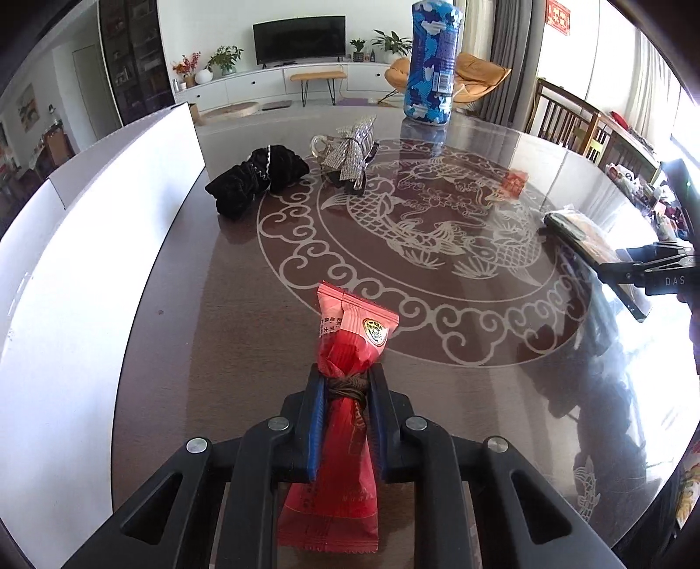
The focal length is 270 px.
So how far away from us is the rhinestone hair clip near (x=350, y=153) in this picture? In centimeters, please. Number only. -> 21.8
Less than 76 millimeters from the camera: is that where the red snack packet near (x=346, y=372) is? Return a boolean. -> False
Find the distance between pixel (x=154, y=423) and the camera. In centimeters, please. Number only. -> 12.7
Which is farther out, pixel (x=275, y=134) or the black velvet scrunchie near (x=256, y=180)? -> pixel (x=275, y=134)
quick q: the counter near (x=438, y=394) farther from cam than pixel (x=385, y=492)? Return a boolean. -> True
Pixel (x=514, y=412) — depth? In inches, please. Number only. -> 5.2
